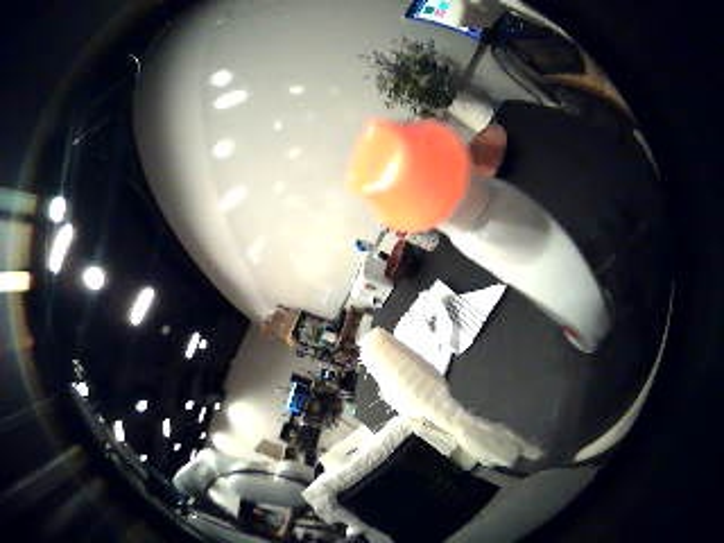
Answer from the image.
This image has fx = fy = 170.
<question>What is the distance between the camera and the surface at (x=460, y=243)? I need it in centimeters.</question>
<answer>about 7.5 cm</answer>
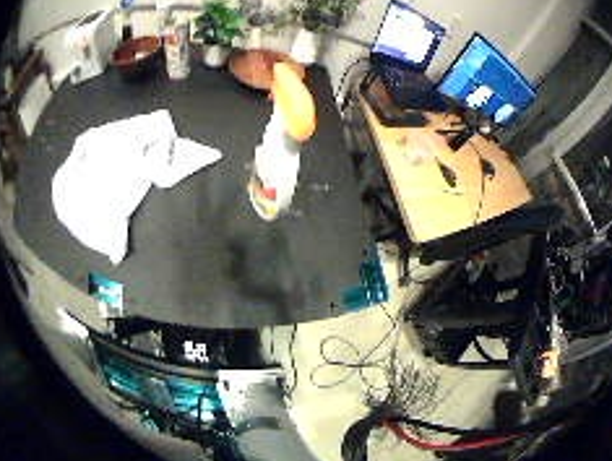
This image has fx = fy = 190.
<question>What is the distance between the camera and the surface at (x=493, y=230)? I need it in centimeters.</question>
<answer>about 57.6 cm</answer>
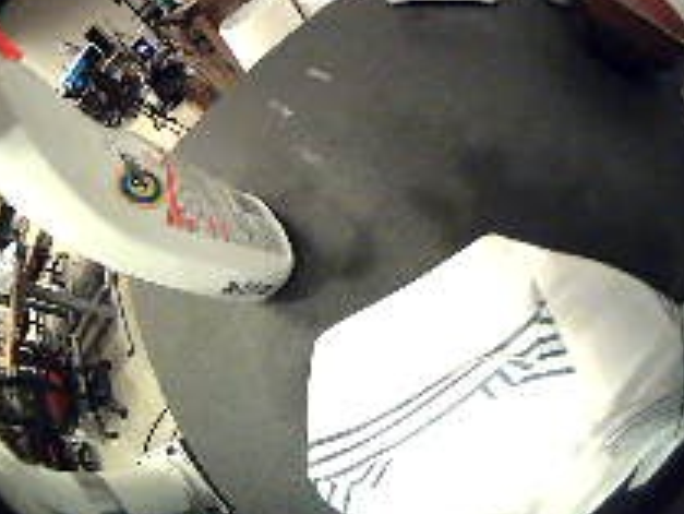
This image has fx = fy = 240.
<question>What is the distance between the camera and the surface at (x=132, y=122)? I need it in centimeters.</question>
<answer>about 216.7 cm</answer>
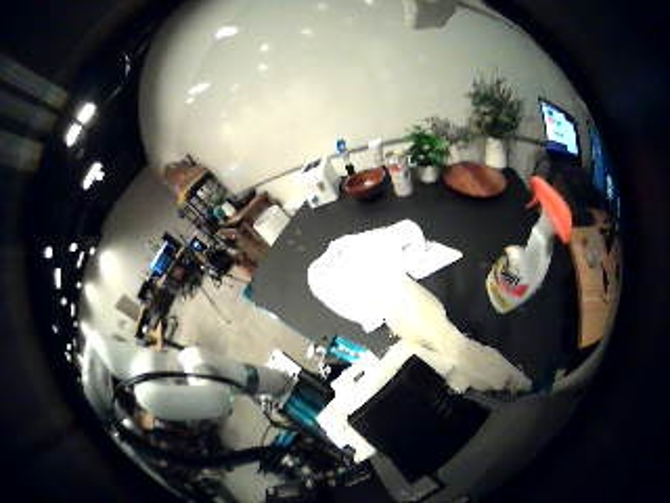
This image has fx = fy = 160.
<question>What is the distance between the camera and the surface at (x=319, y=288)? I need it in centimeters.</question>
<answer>about 48.3 cm</answer>
